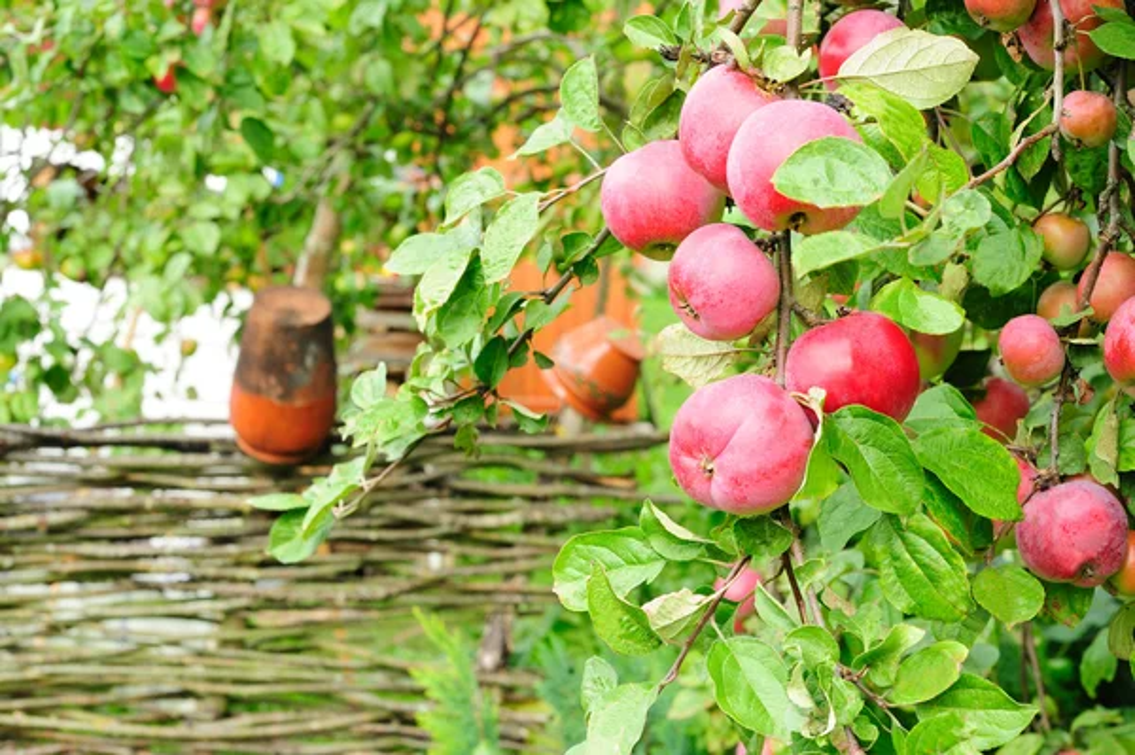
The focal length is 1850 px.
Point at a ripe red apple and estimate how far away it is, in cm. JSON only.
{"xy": [740, 445], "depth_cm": 86.9}
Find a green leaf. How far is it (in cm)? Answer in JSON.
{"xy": [912, 65], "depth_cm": 95.0}
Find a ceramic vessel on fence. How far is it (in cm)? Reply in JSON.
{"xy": [284, 377], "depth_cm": 219.2}
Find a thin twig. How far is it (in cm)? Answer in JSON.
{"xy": [702, 625], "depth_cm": 91.5}
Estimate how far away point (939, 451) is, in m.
0.914
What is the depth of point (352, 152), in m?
2.833
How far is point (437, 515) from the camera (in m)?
2.308
